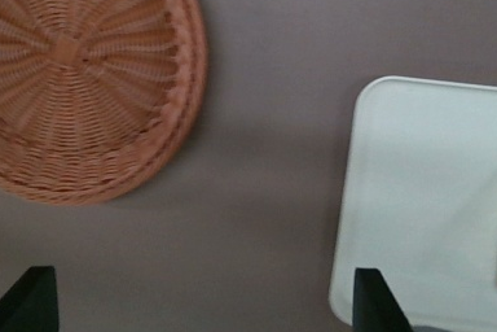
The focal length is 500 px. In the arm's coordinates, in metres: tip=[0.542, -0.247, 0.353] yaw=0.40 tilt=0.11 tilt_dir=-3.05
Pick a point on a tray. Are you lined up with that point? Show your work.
Tray: pixel (410, 182)
Spot straight below the gripper: (268, 117)
Offset right in the picture ≈ 0.143 m
Offset up in the picture ≈ -0.065 m
Picture right, in the arm's axes = (cos(yaw), sin(yaw)) = (cos(0.40), sin(0.40)) = (0.921, 0.389)
Picture up, in the arm's axes = (-sin(yaw), cos(yaw)) = (-0.389, 0.921)
Move = offset right * picture right + offset up * picture up = 0.143 * (0.921, 0.389) + (-0.065) * (-0.389, 0.921) = (0.157, -0.004) m
Target = tip + move = (0.542, -0.247) + (0.157, -0.004) = (0.699, -0.251) m
Distance to move = sqrt(0.157^2 + (-0.004)^2) = 0.157 m
Lined up (within 0.02 m)? 0.157 >= 0.02, so no
